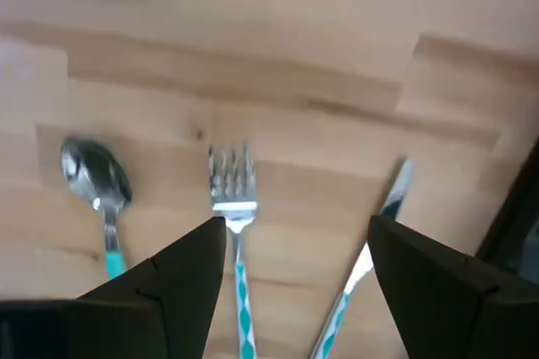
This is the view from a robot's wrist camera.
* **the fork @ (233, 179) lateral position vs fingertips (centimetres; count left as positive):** +3.6
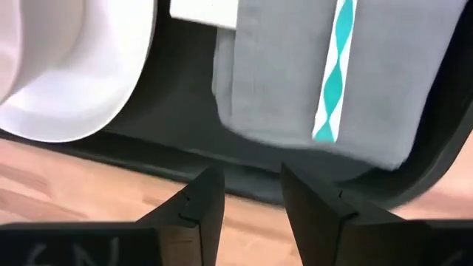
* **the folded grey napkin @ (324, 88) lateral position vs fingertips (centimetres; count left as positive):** -4.5
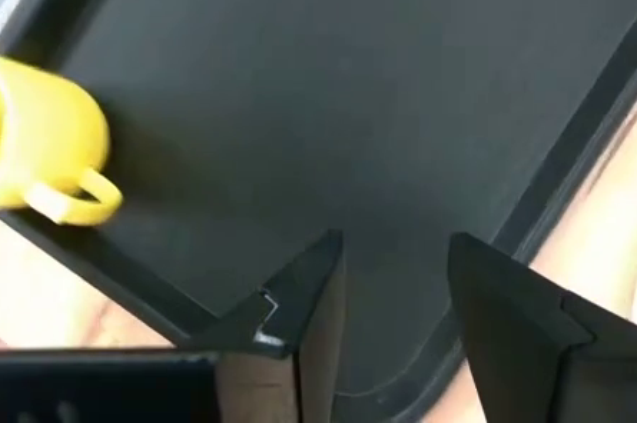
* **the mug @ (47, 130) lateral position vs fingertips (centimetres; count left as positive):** +18.0
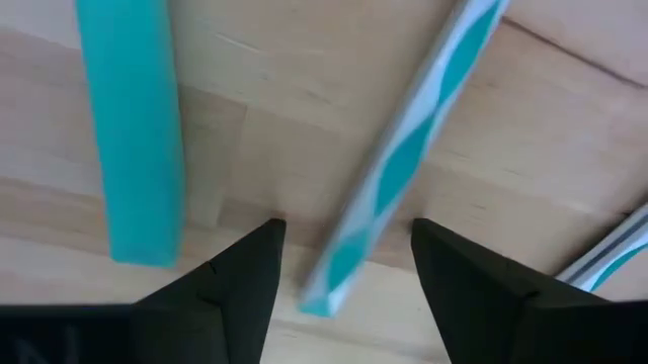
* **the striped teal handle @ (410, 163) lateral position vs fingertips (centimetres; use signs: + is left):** -1.6
